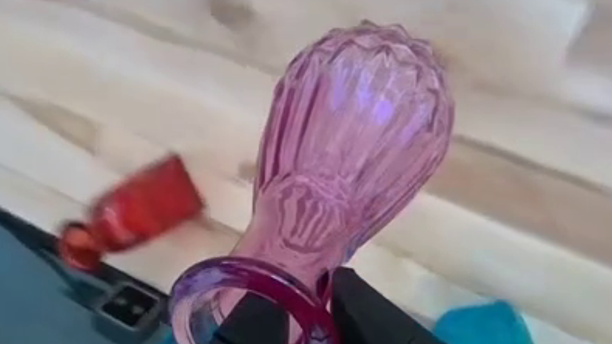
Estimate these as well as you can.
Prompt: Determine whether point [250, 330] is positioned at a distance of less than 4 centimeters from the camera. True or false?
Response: false

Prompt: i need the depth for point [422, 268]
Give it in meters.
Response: 0.358 meters

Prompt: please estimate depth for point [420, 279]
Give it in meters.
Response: 0.361 meters

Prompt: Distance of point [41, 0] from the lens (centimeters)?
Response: 38.5 centimeters

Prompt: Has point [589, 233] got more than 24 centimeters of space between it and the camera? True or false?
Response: true

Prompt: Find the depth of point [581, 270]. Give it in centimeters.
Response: 32.5 centimeters

